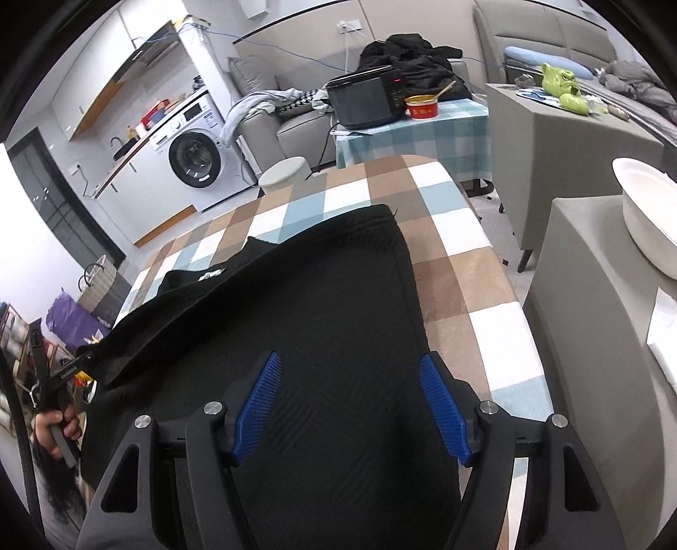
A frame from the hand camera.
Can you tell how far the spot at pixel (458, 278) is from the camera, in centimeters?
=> 21.8 cm.
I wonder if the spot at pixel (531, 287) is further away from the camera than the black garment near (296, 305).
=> Yes.
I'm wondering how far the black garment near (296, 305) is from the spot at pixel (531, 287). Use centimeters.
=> 26.6 cm.
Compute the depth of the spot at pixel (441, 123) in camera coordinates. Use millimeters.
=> 737 mm.
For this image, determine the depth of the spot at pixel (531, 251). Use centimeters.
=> 60.5 cm.
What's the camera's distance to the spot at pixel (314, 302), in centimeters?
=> 21.5 cm.
